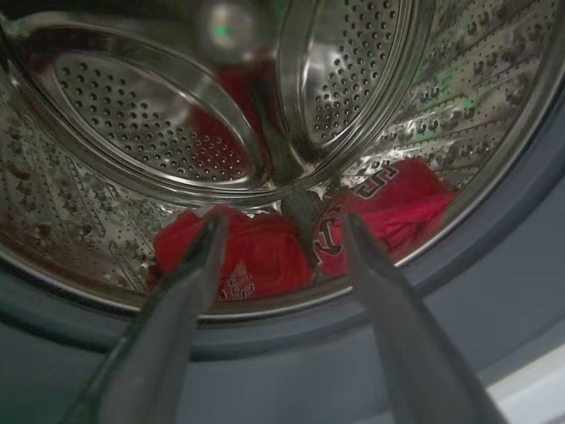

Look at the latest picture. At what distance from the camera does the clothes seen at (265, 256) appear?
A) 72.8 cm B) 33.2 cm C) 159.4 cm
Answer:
B
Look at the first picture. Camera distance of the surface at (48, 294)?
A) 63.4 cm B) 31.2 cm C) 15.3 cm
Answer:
C
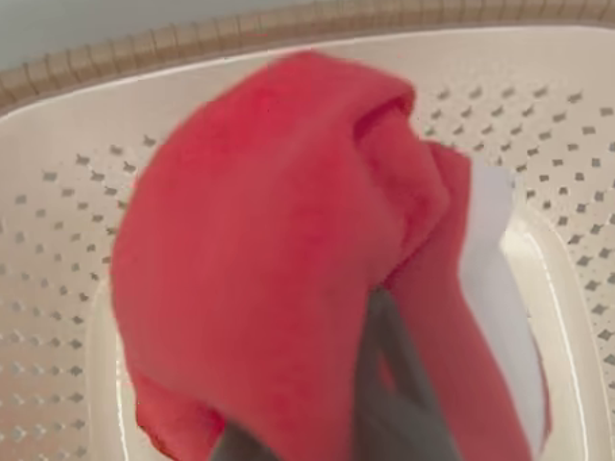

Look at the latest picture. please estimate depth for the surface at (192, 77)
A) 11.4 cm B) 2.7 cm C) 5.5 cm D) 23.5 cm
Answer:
D
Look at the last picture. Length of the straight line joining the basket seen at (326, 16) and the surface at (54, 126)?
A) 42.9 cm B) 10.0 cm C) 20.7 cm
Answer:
B
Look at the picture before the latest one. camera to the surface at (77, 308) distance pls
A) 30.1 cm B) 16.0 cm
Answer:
B
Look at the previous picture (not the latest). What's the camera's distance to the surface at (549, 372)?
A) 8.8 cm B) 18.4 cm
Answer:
B
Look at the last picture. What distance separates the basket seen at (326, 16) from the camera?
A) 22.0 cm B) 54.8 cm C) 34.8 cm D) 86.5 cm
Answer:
A
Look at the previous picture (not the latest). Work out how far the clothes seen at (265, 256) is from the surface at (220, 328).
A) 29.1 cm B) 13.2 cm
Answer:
B
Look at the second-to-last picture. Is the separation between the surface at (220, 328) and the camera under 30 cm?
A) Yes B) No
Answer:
A
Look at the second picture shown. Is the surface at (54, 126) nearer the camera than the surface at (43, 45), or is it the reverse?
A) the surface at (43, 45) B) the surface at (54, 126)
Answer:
B
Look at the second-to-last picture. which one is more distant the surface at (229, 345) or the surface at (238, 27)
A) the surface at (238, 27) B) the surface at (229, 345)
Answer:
A
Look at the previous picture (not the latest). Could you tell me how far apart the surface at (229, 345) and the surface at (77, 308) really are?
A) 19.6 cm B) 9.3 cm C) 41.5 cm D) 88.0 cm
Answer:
B
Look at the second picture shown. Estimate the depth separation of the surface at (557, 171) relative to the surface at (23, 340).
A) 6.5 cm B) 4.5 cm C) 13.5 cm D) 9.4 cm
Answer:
B
